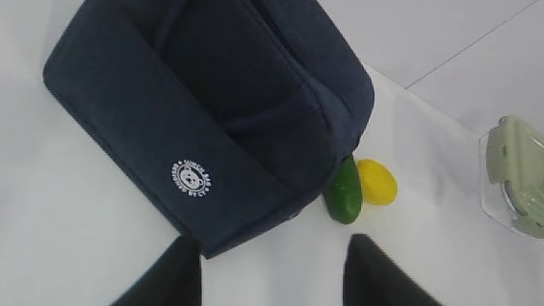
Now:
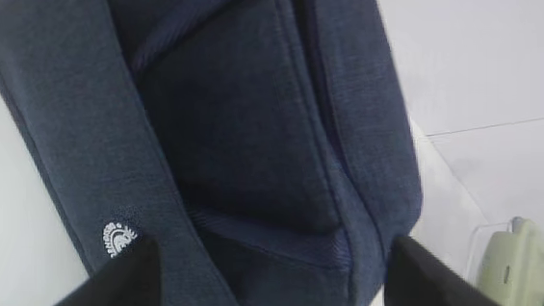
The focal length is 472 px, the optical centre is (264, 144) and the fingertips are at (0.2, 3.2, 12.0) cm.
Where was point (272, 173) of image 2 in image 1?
[259, 77]
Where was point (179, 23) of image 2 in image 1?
[175, 12]
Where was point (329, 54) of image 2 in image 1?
[271, 7]
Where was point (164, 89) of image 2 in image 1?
[179, 56]
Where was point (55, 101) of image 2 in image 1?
[115, 99]
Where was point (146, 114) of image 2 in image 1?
[174, 74]
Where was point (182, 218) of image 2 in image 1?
[216, 130]
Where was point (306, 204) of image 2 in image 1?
[281, 82]
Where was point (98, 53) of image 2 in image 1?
[134, 52]
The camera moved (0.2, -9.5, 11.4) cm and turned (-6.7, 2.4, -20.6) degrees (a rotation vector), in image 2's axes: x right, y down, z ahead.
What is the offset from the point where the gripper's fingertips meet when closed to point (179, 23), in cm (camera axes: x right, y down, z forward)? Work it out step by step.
Same point in image 1: (175, 12)
Lens distortion: small
Corrected for the turn = (175, 12) rotated by (6.7, -2.4, 20.6) degrees = (216, -78)
Shift in y = -78 − 23 = -101 px
Pixels from centre = -78 − 144 = -222 px
Depth = (focal length × move down − pixels from centre × move ahead) / shift = (472 × (-9.5) − (-222) × 11.4) / (-101) = (-4484 − (-2530.8)) / (-101) = -1953.2 / (-101) = 19.3 cm
Right of the camera = (x − centre x) × depth / focal length = (179 − 264) × 19.3 / 472 = -3.5 cm
Down from the camera = (y − centre y) × depth / focal length = (23 − 144) × 19.3 / 472 = -4.9 cm
Offset = (right, down, depth) − fingertips = (-3.5, -4.9, 19.3) − (0.2, 3.2, 12.0) = (-3.7, -8.1, 7.3) cm
Would the fingertips close on that exact spot? no
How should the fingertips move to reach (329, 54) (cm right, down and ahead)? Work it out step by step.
Same point in image 1: (271, 7)
Lens distortion: small
Corrected for the turn = (271, 7) rotated by (6.7, -2.4, 20.6) degrees = (311, -45)
Shift in y = -45 − 54 = -99 px
Pixels from centre = -45 − 144 = -189 px
Depth = (focal length × move down − pixels from centre × move ahead) / shift = (472 × (-9.5) − (-189) × 11.4) / (-99) = (-4484 − (-2154.6)) / (-99) = -2329.4 / (-99) = 23.5 cm
Right of the camera = (x − centre x) × depth / focal length = (329 − 264) × 23.5 / 472 = 3.2 cm
Down from the camera = (y − centre y) × depth / focal length = (54 − 144) × 23.5 / 472 = -4.5 cm
Offset = (right, down, depth) − fingertips = (3.2, -4.5, 23.5) − (0.2, 3.2, 12.0) = (3.0, -7.7, 11.5) cm
Would the fingertips close on that exact spot? no
